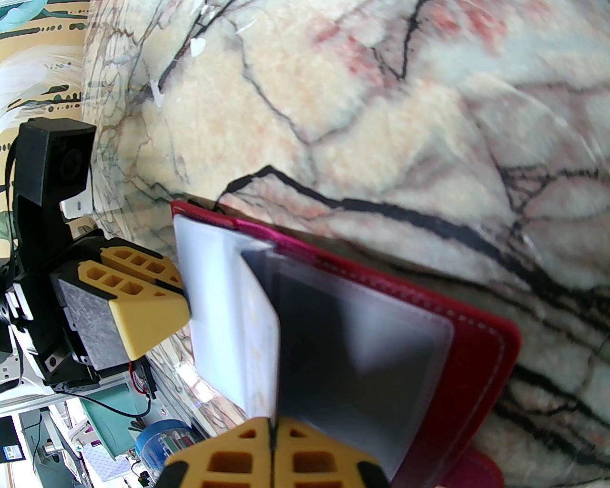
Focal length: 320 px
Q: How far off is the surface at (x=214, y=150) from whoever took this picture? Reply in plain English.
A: The camera's distance to the surface at (x=214, y=150) comes out to 12.7 cm.
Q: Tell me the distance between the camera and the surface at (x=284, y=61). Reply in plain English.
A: From the viewpoint of this photo, the surface at (x=284, y=61) is 8.5 cm away.
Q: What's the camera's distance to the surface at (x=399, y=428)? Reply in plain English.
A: The z-distance from the camera to the surface at (x=399, y=428) is 7.2 cm.
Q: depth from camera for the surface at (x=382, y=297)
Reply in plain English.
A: The surface at (x=382, y=297) is at a depth of 7.1 cm.
